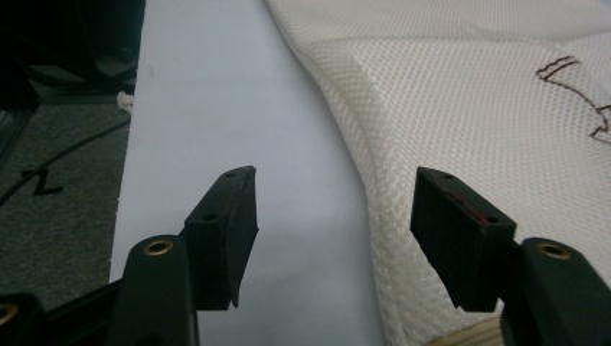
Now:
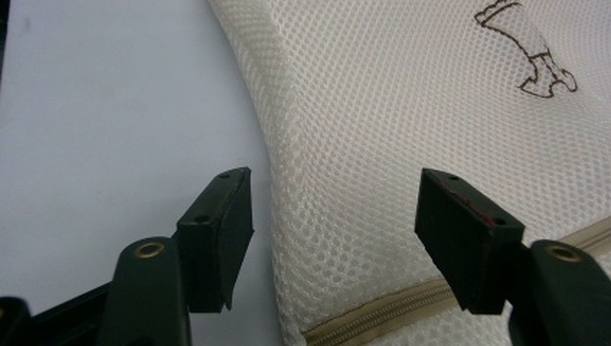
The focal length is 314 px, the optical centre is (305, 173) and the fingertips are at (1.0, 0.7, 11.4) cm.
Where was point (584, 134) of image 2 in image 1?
out of view
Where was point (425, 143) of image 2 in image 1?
[505, 181]
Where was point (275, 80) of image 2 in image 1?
[371, 116]
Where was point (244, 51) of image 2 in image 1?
[335, 95]
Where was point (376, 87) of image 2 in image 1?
[453, 129]
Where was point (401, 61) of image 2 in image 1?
[473, 108]
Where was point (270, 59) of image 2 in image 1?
[364, 99]
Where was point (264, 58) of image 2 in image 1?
[358, 98]
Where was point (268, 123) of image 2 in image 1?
[362, 153]
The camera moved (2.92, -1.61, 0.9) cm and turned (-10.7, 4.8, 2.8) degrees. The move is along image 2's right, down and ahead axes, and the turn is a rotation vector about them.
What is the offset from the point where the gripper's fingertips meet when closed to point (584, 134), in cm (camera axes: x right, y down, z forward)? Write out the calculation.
Same point in image 1: out of view, so can't triangulate
Depth ≈ 17.5 cm
Right of the camera ≈ 15.7 cm
Down from the camera ≈ -2.2 cm
From the fingertips = (right, down, depth) − fingertips = (15.7, -2.2, 17.5) − (1.0, 0.7, 11.4) = (14.7, -2.9, 6.1) cm
Between the fingers? no
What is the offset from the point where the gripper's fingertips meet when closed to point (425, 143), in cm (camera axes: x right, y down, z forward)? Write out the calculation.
Same point in image 1: (505, 181)
Lens distortion: small
With the camera's turn undone = (505, 181) rotated by (10.7, -4.8, -2.8) degrees = (471, 114)
Shift in x = 471 − 425 = 46 px
Pixels from centre = 471 − 305 = 166 px
Depth = (focal length × move right − pixels from centre × move ahead) / shift = (314 × 2.92 − 166 × 0.9) / 46 = (916.88 − 149.4) / 46 = 767.48 / 46 = 16.7 cm
Right of the camera = (x − centre x) × depth / focal length = (425 − 305) × 16.7 / 314 = 6.4 cm
Down from the camera = (y − centre y) × depth / focal length = (143 − 173) × 16.7 / 314 = -1.6 cm
From the fingertips = (right, down, depth) − fingertips = (6.4, -1.6, 16.7) − (1.0, 0.7, 11.4) = (5.4, -2.3, 5.3) cm
Between the fingers? no
